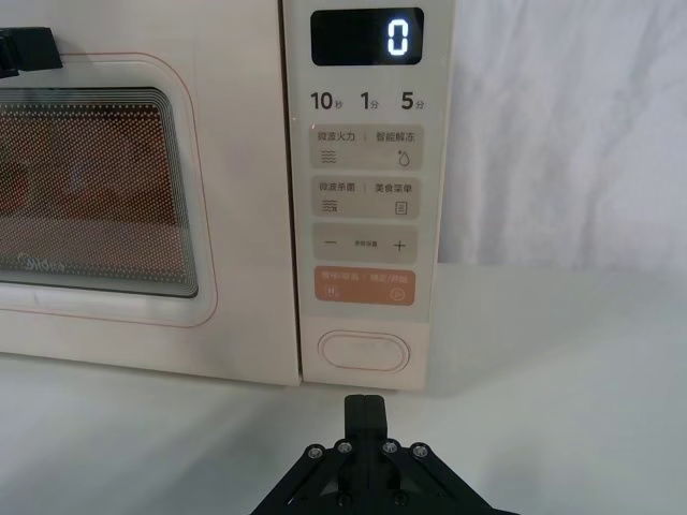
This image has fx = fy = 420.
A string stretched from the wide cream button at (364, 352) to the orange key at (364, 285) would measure 4.7 cm.
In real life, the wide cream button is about 5.7 cm long.
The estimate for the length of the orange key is 5.8 cm.
